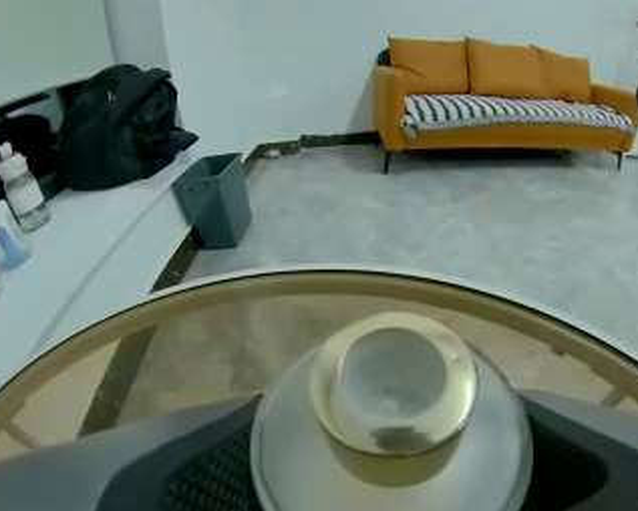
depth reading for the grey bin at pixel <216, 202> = 1.08 m.
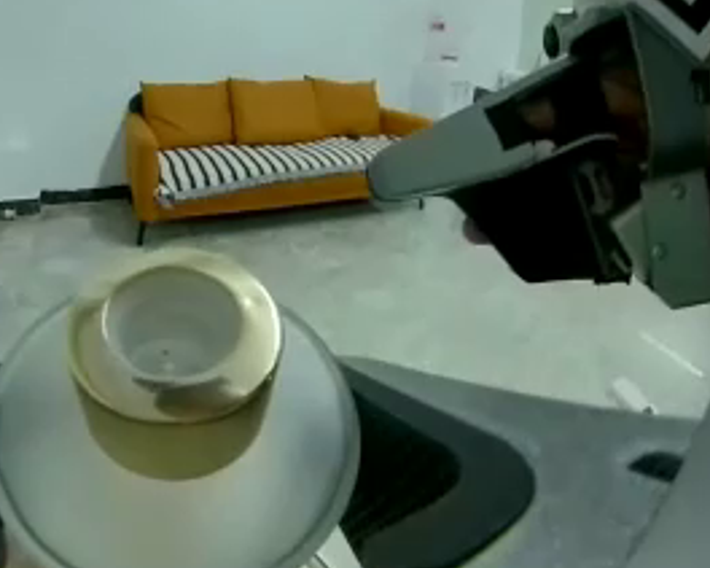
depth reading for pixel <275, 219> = 2.25 m.
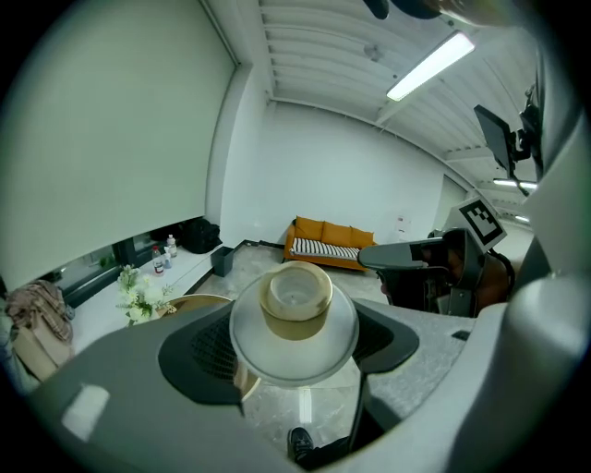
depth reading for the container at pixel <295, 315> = 0.07 m.
